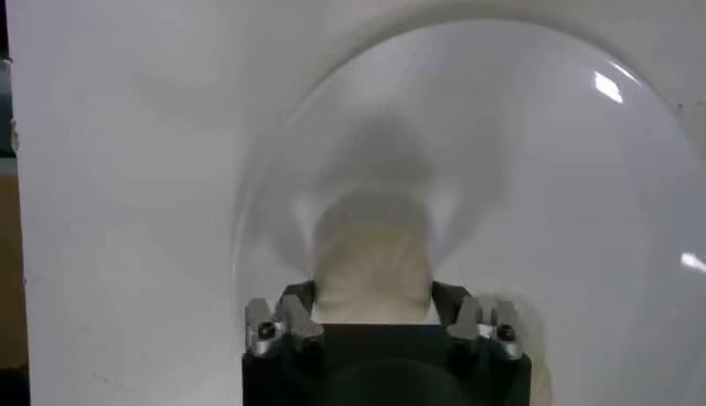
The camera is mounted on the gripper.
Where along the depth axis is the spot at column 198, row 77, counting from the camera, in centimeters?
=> 23.0 cm
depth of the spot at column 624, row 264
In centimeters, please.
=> 25.3 cm
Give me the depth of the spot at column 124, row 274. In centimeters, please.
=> 23.5 cm
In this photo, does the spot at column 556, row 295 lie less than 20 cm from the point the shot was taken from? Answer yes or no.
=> no
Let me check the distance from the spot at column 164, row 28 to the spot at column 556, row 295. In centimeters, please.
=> 31.6 cm
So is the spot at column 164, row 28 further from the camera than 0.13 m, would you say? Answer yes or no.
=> yes
